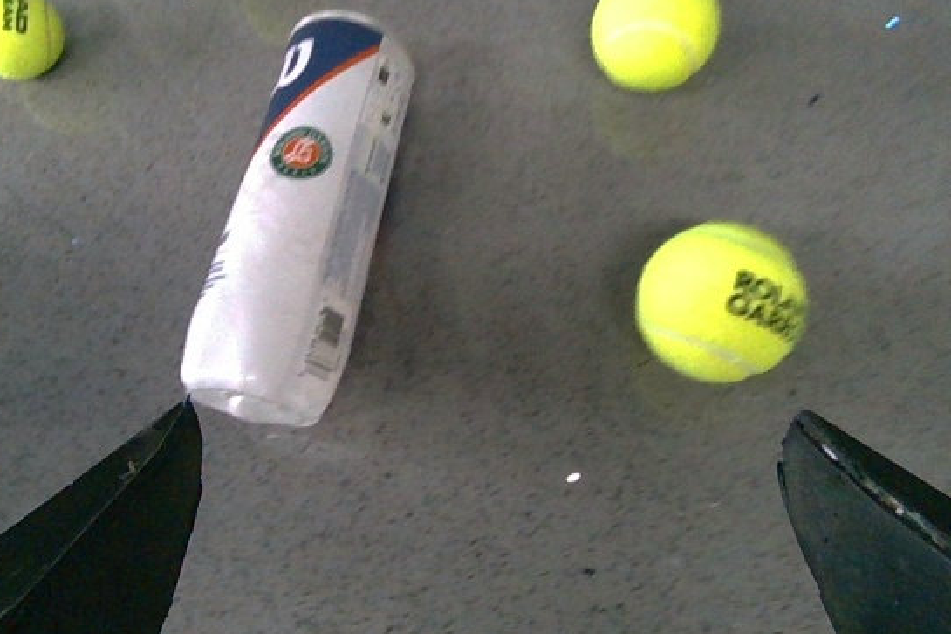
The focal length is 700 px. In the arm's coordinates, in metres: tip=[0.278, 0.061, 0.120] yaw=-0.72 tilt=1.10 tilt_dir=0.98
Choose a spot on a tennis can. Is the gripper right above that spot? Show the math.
Tennis can: pixel (309, 224)
Spot straight below the gripper: (561, 609)
Offset right in the image ≈ -0.096 m
Offset up in the image ≈ 0.153 m
Image right, in the arm's axes = (cos(yaw), sin(yaw)) = (cos(-0.72), sin(-0.72)) = (0.752, -0.659)
Image up, in the arm's axes = (-sin(yaw), cos(yaw)) = (0.659, 0.752)
Move = offset right × image right + offset up × image up = -0.096 × (0.752, -0.659) + 0.153 × (0.659, 0.752) = (0.029, 0.178) m
Goal = tip + move = (0.278, 0.061) + (0.029, 0.178) = (0.307, 0.239) m
Distance to move = √(0.029² + 0.178²) = 0.180 m
Lined up (within 0.02 m)? 0.180 ≥ 0.02, so no
